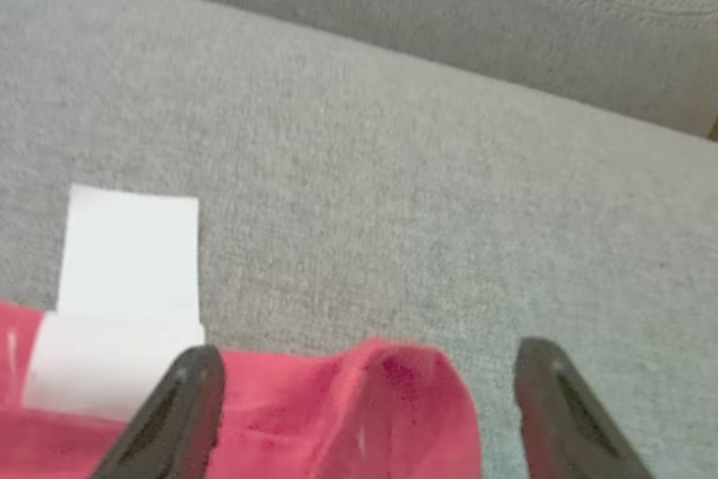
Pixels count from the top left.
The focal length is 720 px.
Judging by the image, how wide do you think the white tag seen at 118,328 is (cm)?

2.6 cm

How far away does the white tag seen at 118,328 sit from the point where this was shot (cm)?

12.0 cm

